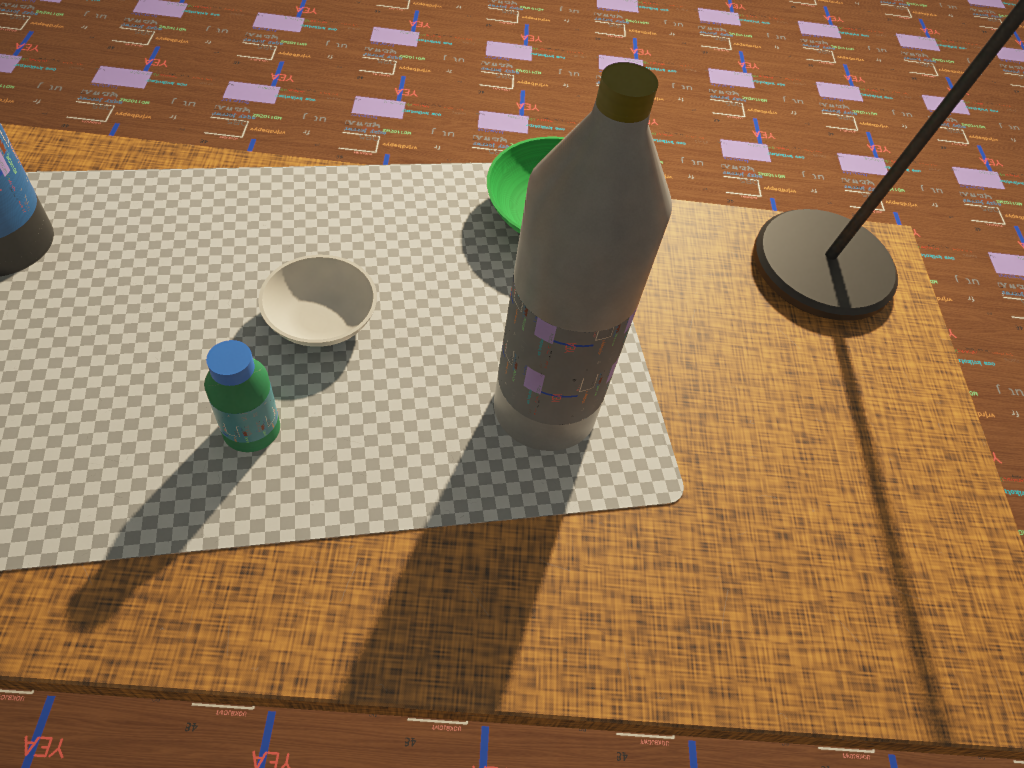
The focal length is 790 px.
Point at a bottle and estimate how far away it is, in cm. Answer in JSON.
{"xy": [582, 265], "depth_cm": 46.0}
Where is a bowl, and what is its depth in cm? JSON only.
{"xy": [317, 300], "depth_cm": 69.5}
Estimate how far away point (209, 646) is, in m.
0.524
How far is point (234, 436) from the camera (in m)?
0.588
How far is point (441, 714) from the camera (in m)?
0.527
